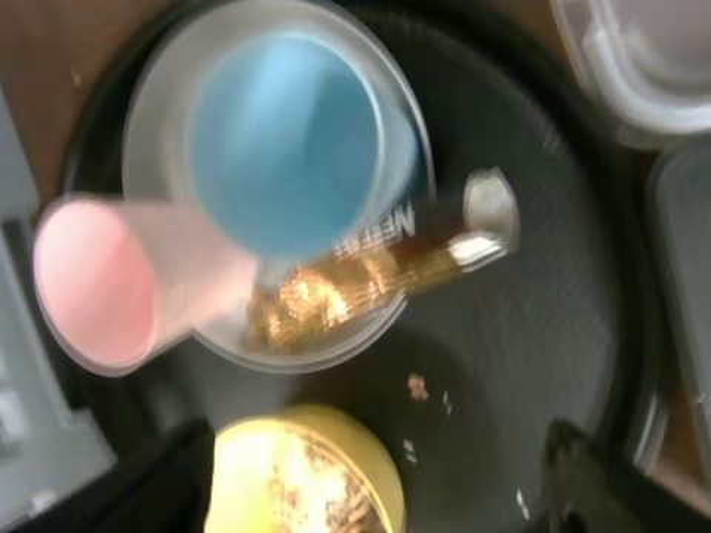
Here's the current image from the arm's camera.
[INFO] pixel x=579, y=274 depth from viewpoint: 0.212 metres
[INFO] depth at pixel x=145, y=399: 0.346 metres
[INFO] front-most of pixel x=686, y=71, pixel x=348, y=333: pixel x=686, y=71
